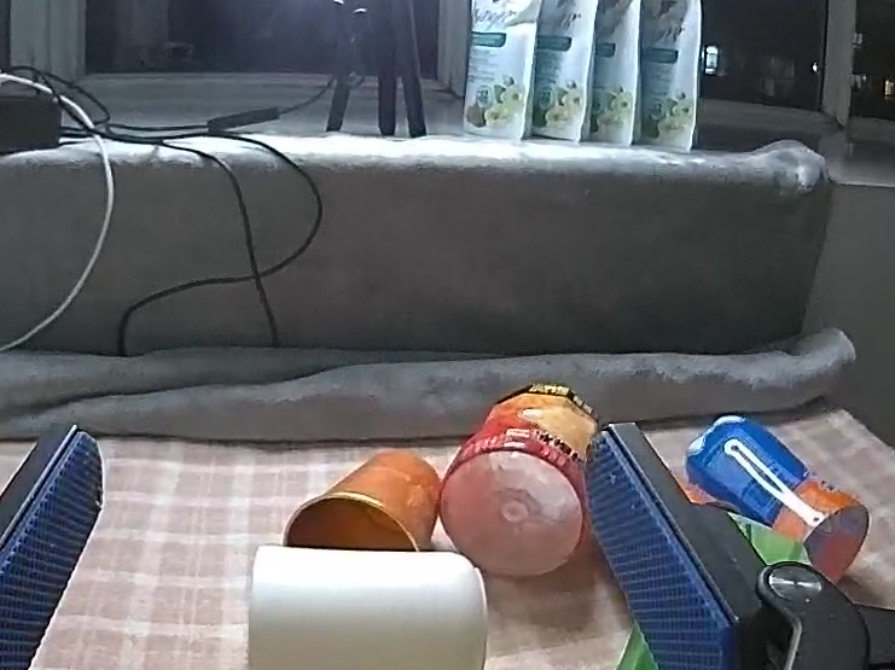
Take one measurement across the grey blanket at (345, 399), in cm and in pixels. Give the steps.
Real span ≈ 6.6 cm
Edge pixels: (344, 351), (346, 440)
Span in pixels = sqrt((346 - 344)^2 + (440 - 351)^2) = 89 px
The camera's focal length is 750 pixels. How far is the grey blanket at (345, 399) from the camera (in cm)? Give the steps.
Distance = focal length * real span / span in pixels = 750 * 6.6 / 89 = 55.6 cm
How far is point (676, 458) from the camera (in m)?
0.484
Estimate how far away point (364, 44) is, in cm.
59.0
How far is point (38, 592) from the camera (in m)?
0.087
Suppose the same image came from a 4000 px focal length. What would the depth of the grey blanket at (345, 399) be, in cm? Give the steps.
Distance = focal length * real span / span in pixels = 4000 * 6.6 / 89 = 296.6 cm
